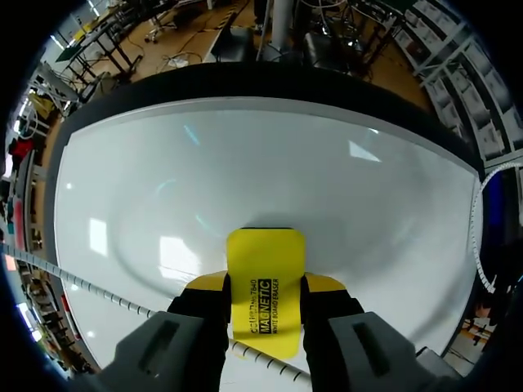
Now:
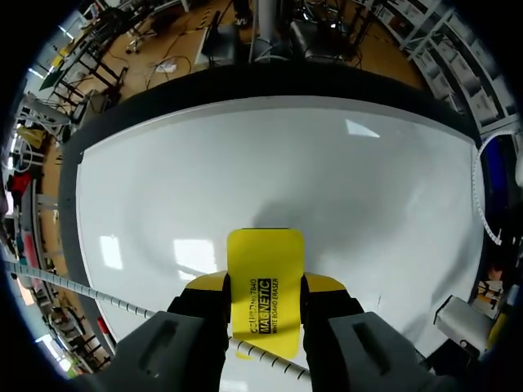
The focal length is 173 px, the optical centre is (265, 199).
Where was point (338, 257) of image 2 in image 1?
hidden
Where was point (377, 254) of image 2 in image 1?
hidden
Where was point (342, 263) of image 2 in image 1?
hidden
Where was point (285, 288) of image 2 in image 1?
moved
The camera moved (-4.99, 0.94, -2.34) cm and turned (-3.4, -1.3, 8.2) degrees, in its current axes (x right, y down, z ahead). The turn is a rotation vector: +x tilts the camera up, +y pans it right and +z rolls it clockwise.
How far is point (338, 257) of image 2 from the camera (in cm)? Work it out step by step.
Match in image 1: hidden, so can't triangulate
Depth: about 15.3 cm
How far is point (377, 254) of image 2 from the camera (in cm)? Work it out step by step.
Match in image 1: hidden, so can't triangulate
Depth: about 15.2 cm
